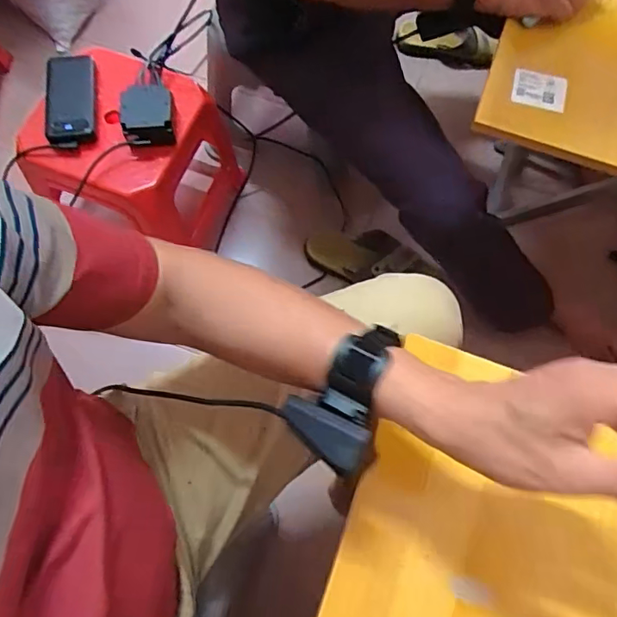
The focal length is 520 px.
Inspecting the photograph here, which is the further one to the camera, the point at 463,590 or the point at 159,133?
the point at 159,133

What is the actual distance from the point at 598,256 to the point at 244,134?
81.3 centimetres

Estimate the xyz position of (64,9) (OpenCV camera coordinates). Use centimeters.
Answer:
(-56.2, -68.7, 119.0)

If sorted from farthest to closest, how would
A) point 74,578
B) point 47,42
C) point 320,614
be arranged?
point 47,42, point 320,614, point 74,578

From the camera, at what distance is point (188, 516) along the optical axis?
49.2cm

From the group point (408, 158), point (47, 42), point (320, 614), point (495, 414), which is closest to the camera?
point (495, 414)

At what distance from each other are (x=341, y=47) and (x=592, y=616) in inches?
28.09

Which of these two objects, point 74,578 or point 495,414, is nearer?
point 495,414

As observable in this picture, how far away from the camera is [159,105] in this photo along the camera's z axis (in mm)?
762

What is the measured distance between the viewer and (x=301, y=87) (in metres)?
0.79

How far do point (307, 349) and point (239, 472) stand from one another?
19.8 cm

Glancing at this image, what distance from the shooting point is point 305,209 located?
1061mm

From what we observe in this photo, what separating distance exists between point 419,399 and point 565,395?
82 mm

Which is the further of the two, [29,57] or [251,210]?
[29,57]

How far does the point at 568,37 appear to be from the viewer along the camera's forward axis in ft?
2.08

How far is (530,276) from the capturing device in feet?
2.68

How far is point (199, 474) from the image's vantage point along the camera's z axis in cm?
49.4

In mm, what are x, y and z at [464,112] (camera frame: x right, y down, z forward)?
(351, -443, 1169)

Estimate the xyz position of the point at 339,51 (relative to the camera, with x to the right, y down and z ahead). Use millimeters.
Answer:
(45, -366, 736)

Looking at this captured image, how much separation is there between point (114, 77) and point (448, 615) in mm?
924

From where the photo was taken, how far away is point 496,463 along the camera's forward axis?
292 mm

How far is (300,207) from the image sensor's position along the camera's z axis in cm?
106.4

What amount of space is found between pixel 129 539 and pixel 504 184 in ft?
3.64
